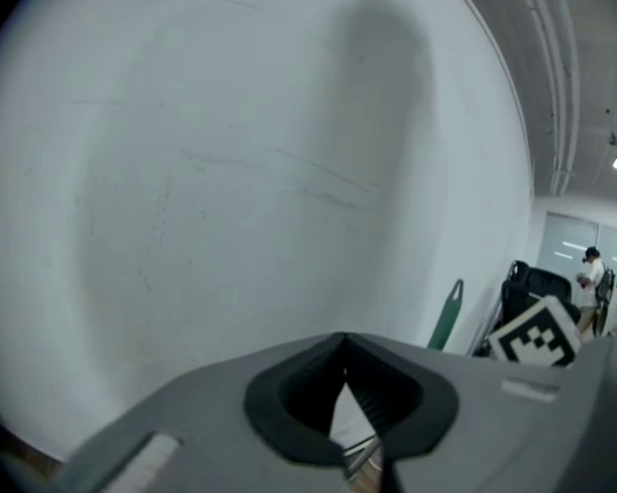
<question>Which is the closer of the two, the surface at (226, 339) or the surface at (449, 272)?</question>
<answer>The surface at (226, 339)</answer>
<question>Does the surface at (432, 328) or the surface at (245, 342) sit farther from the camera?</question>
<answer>The surface at (432, 328)</answer>
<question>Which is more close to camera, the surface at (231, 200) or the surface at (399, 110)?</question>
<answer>The surface at (231, 200)</answer>
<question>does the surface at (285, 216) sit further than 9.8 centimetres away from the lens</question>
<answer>Yes</answer>
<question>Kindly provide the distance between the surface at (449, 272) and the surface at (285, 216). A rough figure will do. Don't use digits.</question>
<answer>Forty-five centimetres</answer>
